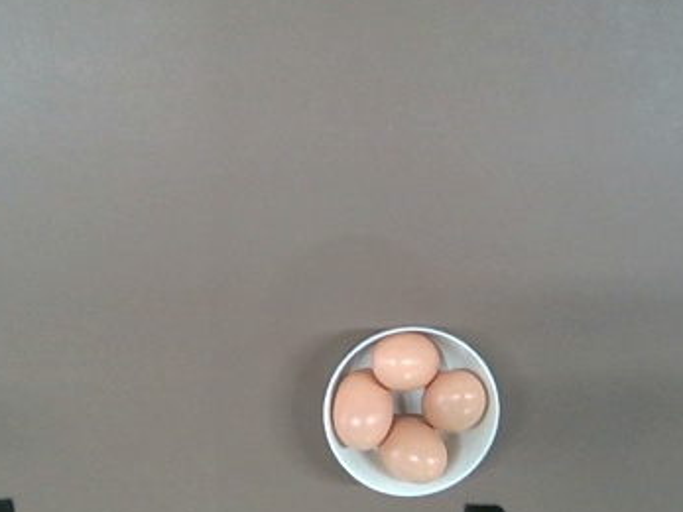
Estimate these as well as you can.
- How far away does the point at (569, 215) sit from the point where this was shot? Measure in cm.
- approx. 55.3 centimetres
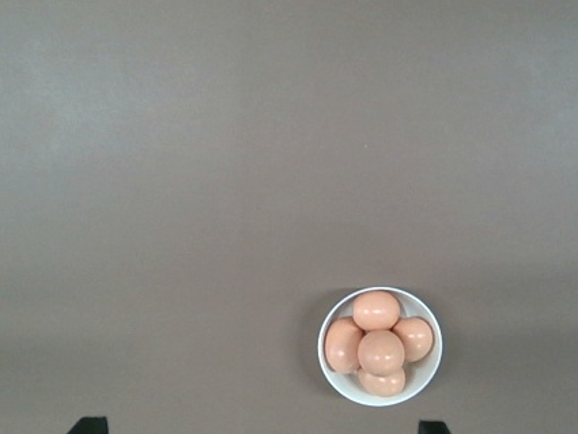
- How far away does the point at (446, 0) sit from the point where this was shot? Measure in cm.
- approx. 50.7 centimetres
